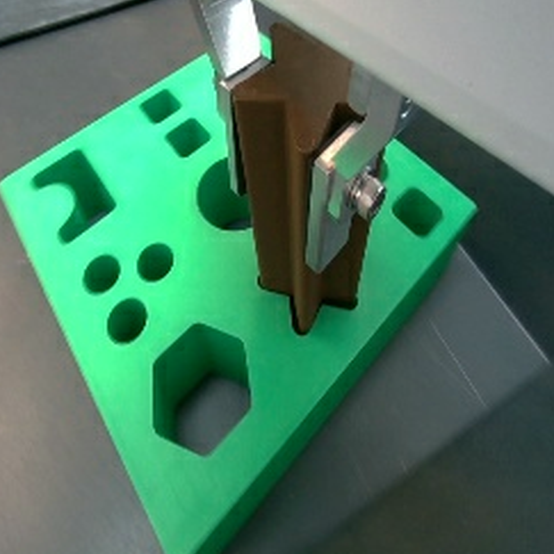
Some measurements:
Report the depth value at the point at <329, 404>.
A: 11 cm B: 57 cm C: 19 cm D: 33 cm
C
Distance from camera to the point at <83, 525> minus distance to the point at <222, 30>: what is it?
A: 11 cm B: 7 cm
B
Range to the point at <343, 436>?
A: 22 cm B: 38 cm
A
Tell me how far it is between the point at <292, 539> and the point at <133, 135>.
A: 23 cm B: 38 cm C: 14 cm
A
